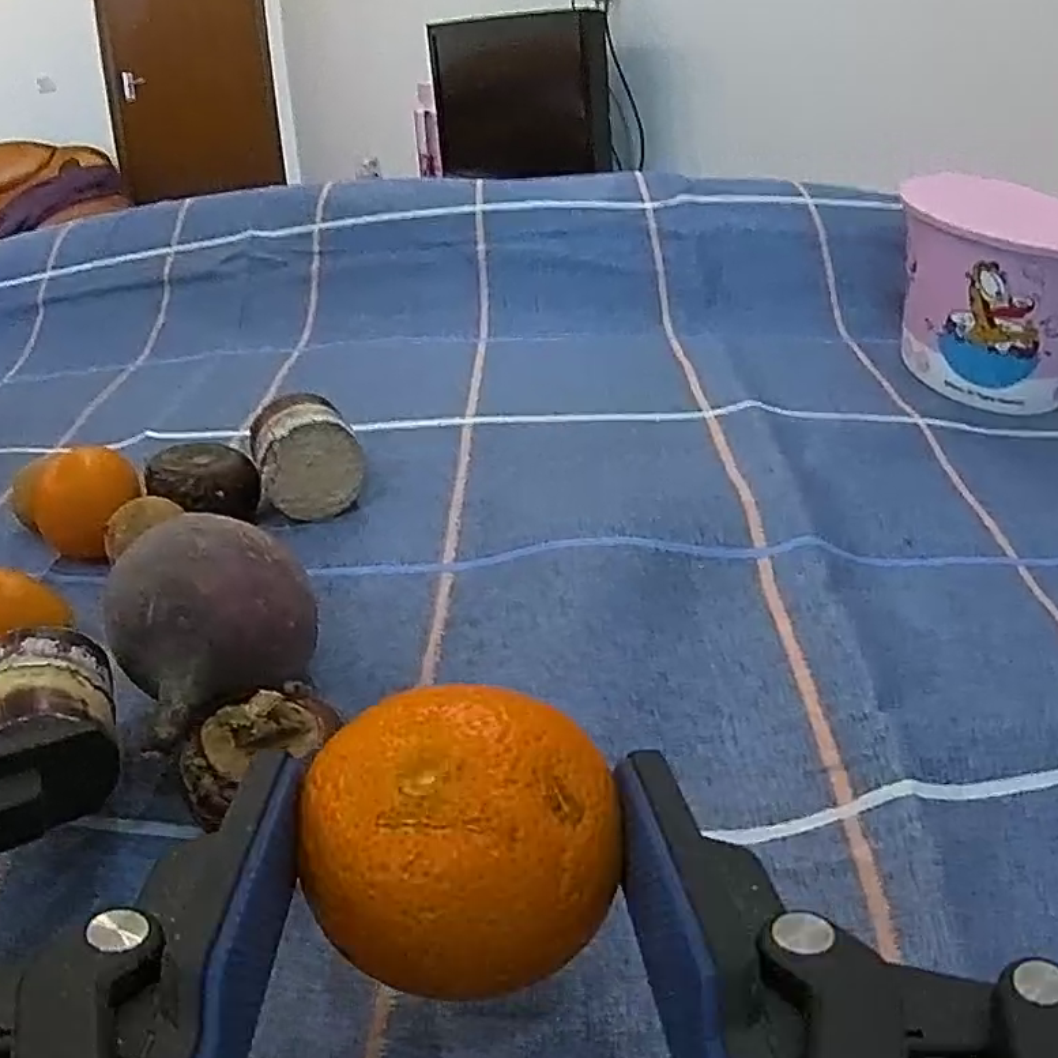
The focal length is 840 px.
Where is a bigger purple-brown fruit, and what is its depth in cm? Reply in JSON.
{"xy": [204, 607], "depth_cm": 17.0}
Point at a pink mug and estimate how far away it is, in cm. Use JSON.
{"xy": [1013, 270], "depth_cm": 26.1}
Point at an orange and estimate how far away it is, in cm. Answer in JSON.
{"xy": [460, 829], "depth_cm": 9.8}
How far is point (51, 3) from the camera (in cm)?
312.4
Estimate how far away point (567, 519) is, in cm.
24.7
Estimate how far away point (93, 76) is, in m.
3.424
